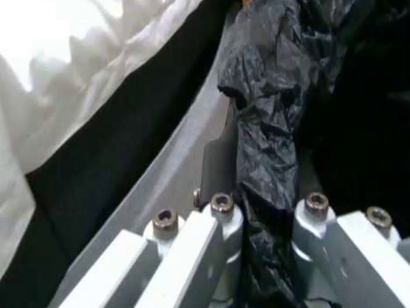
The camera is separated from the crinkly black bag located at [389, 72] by 17cm.
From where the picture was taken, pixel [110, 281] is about 8cm away.
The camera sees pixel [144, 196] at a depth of 45cm.
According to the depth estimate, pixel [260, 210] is 10cm from the camera.
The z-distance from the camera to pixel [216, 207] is 10cm.
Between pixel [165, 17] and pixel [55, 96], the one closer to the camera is pixel [55, 96].
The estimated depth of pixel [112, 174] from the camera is 42cm.
